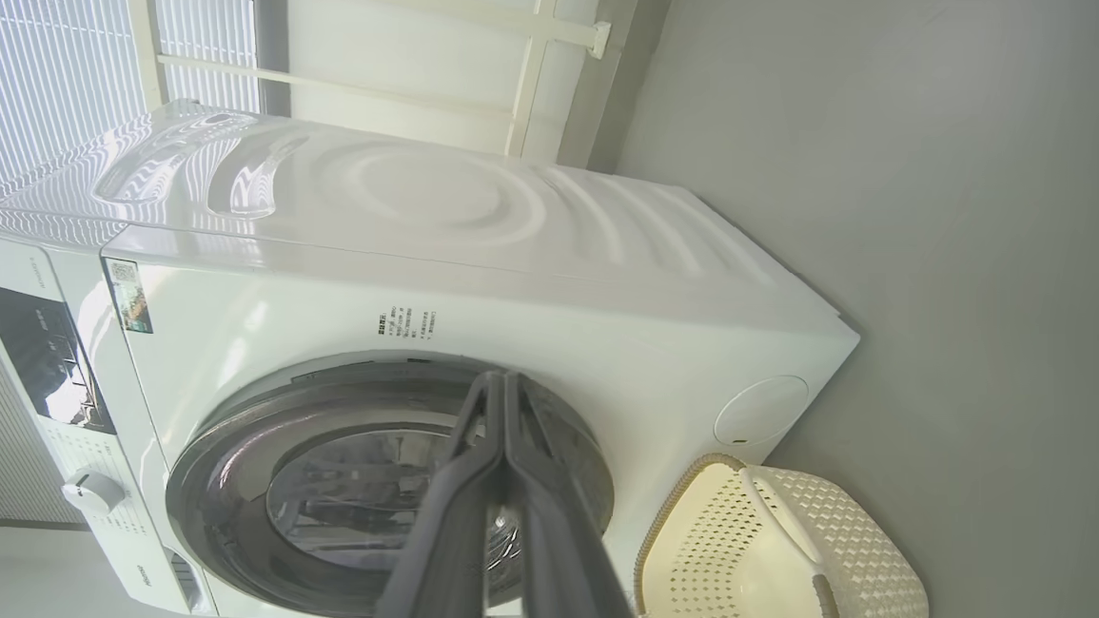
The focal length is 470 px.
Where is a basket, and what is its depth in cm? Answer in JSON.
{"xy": [772, 570], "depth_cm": 57.8}
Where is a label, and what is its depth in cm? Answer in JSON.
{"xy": [121, 269], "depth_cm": 36.9}
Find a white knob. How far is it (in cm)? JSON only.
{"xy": [91, 490], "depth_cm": 50.6}
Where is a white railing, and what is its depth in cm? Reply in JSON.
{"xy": [543, 28], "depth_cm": 117.3}
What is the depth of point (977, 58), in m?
0.397
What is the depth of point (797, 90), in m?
0.615
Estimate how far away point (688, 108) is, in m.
0.879
